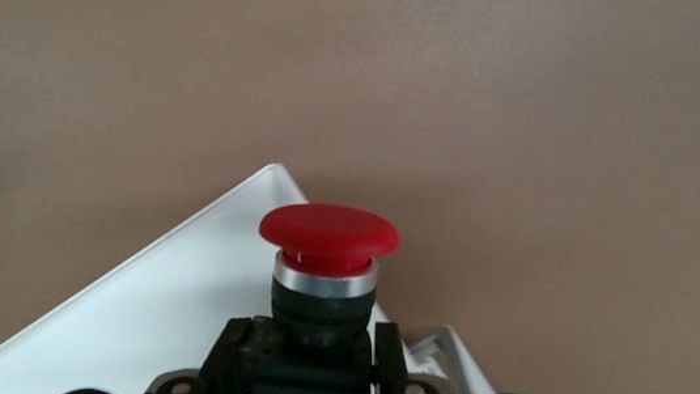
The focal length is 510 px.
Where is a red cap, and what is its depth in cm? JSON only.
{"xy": [332, 241], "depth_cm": 13.4}
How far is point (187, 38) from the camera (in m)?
0.42
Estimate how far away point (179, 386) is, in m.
0.12
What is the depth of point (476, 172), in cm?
41.9
